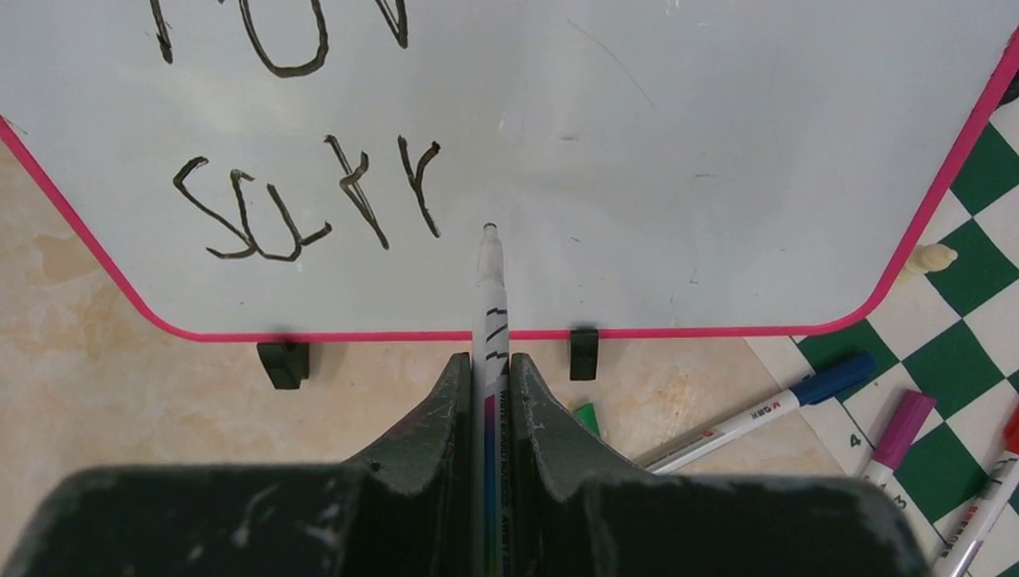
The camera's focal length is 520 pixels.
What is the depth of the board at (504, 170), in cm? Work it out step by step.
Physical size ≈ 34.9 cm
Edges: (29, 170), (954, 170)
Size in pixels = 954 - 29 = 925 px
Distance from the camera = focal length × physical size / size in pixels = 520 × 34.9 / 925 = 19.6 cm
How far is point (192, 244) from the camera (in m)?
0.23
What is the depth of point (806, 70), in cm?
16.4
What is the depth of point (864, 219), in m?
0.20
